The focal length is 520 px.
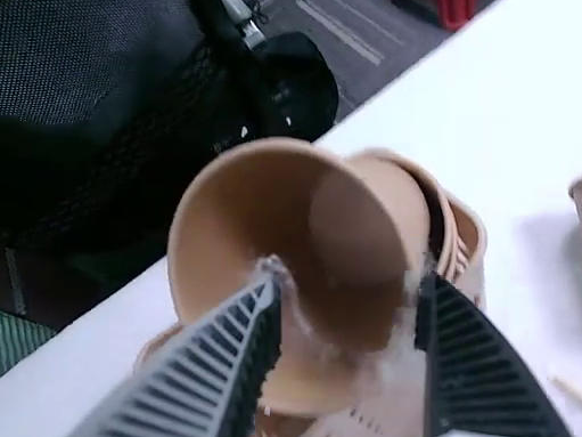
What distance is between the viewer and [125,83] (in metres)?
0.575

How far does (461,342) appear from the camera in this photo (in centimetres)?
10.6

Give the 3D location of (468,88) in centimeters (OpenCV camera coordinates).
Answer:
(12.9, -9.4, 37.0)

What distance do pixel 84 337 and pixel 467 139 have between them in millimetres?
328

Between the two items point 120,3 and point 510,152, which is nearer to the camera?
point 510,152

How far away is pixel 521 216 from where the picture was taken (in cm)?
32.6

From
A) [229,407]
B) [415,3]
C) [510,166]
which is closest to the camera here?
[229,407]

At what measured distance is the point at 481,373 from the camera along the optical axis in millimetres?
97

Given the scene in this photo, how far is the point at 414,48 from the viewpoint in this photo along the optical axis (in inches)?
51.82

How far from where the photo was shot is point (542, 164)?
334 mm

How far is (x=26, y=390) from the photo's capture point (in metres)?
0.415

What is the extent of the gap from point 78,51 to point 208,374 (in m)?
0.513

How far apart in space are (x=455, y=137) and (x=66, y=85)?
407 mm

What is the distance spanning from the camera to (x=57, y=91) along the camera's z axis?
546 mm

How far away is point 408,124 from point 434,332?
0.936ft

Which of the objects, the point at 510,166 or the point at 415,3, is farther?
the point at 415,3

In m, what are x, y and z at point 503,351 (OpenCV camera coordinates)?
(0.041, 0.026, 0.102)
